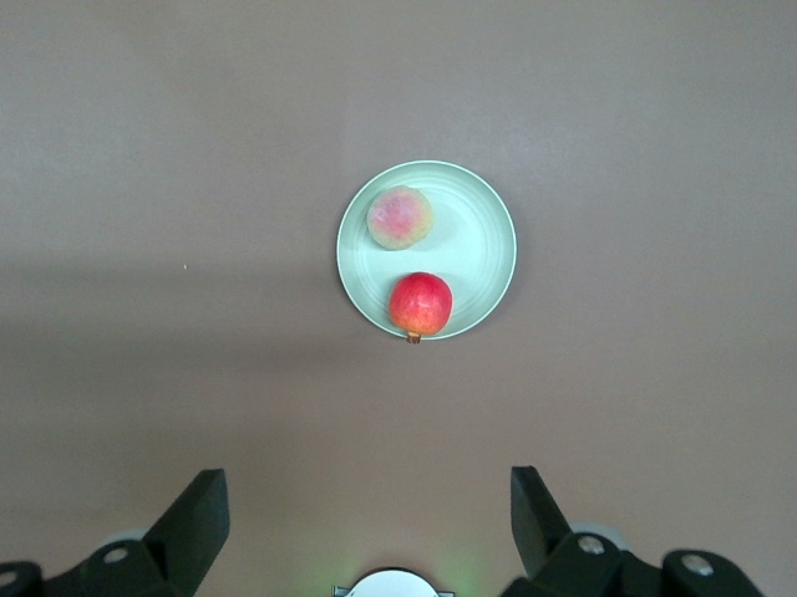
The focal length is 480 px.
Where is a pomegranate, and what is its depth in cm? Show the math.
Pixel: (421, 299)
Edge pixels: (401, 278), (440, 330)
Apparent size = √((440 − 401)² + (330 − 278)²) = 65 px
True size ≈ 7.8 cm
Distance = focal length × true size / apparent size = 480 × 7.8 / 65 = 57.6 cm
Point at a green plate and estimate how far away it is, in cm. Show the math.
Pixel: (468, 249)
Edge pixels: (337, 239), (514, 259)
Apparent size = √((514 − 337)² + (259 − 239)²) = 178 px
True size ≈ 22.4 cm
Distance = focal length × true size / apparent size = 480 × 22.4 / 178 = 60.4 cm
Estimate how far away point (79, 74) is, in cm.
58.5
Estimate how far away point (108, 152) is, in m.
0.603
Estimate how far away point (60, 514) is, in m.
0.702
